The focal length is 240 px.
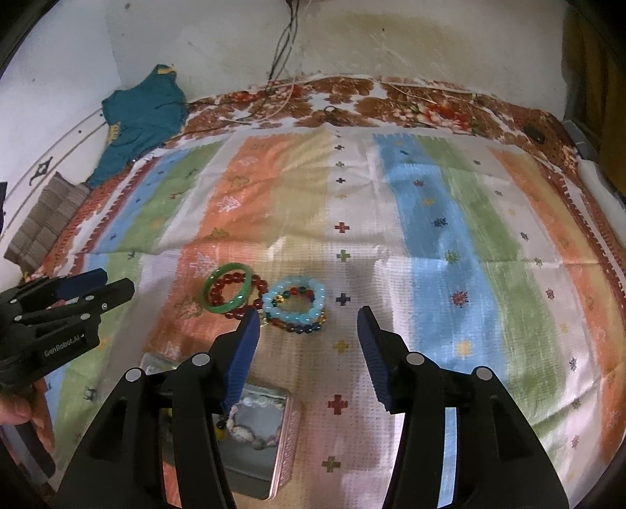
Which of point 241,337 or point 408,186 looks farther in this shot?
point 408,186

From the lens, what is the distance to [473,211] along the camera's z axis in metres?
0.333

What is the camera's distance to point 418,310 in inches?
9.45

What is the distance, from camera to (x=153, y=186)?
47.0 centimetres

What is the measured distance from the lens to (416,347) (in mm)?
216

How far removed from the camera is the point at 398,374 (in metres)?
0.068

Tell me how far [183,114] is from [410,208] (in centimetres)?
87.1

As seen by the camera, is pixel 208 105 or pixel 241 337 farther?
pixel 208 105

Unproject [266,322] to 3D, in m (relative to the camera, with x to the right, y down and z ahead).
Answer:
(-0.051, 0.073, 0.255)

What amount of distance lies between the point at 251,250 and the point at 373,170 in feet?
0.861

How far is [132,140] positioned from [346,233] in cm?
83.4

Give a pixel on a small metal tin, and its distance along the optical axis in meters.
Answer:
(288,439), 0.133 meters

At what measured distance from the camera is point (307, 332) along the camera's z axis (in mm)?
241

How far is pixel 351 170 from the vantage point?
41.3 cm

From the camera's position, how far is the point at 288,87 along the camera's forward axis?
724 millimetres

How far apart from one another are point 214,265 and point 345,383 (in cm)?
22.5

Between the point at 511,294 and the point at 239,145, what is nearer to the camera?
the point at 511,294

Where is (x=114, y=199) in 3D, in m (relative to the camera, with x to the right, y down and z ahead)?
(-0.545, -0.156, 0.481)
